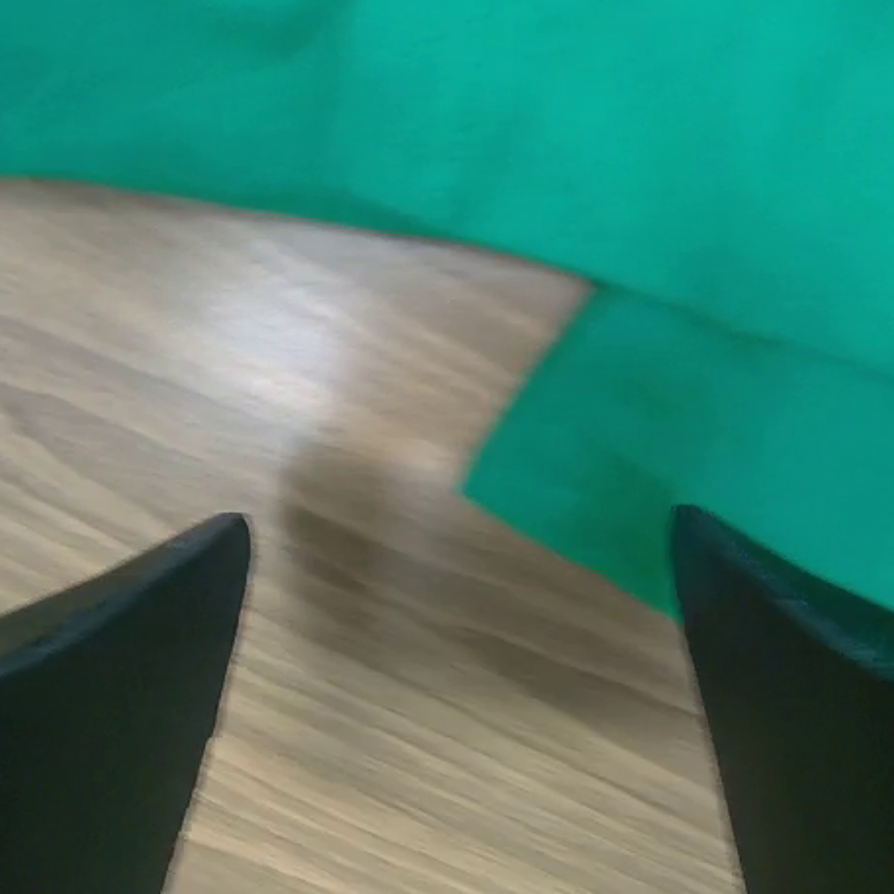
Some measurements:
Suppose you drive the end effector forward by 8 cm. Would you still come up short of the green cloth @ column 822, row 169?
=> no
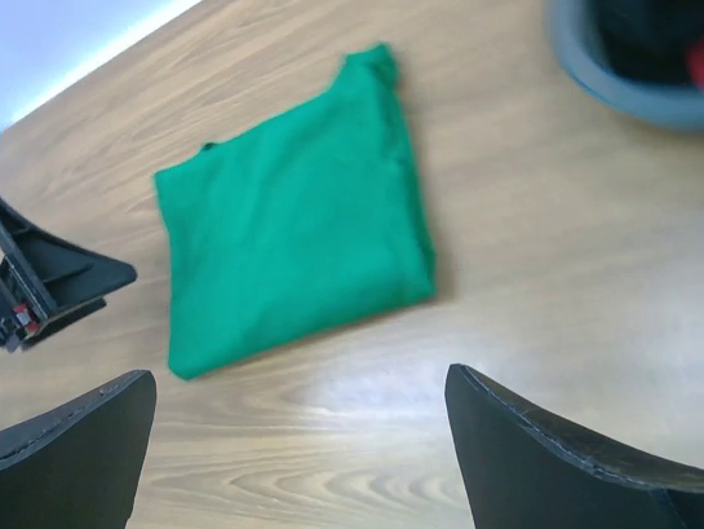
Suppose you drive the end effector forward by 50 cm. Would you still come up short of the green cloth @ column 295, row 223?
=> no
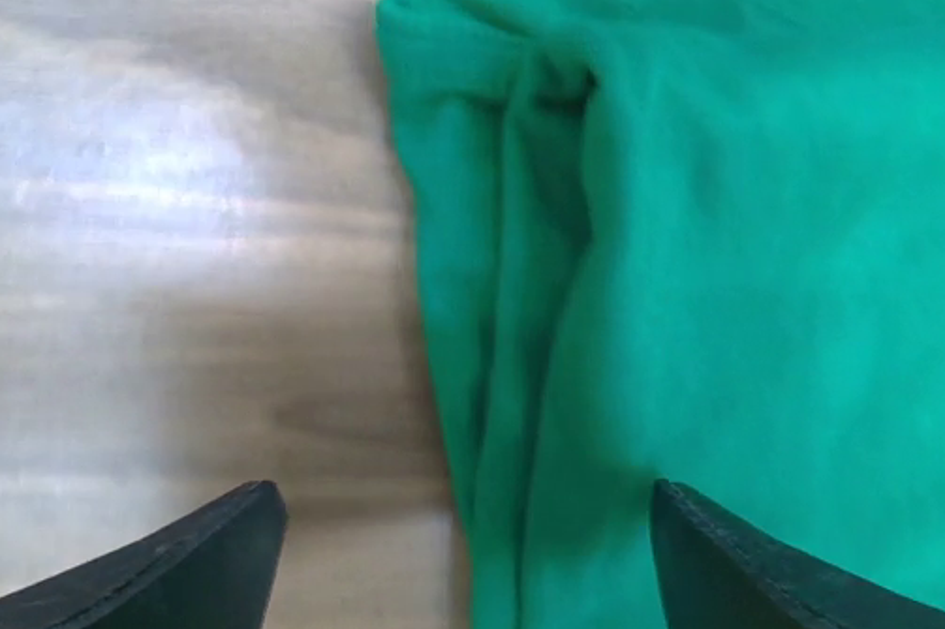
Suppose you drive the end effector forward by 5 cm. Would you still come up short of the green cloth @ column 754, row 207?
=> no
